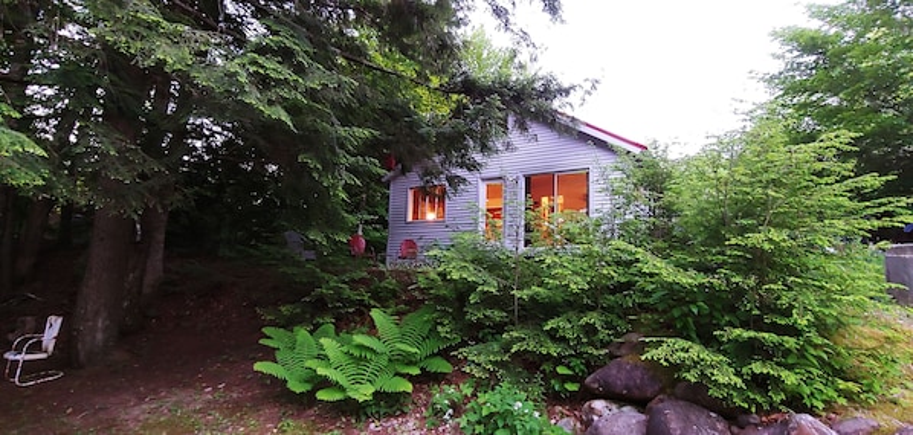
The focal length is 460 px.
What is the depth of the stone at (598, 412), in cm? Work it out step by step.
Edge pixels: (584, 424), (619, 404)
Physical span ≈ 33.6 cm
Span in pixels = sqrt((619 - 584)^2 + (424 - 404)^2) = 40 px
Distance from the camera = focal length * physical span / span in pixels = 460 * 33.6 / 40 = 386.4 cm
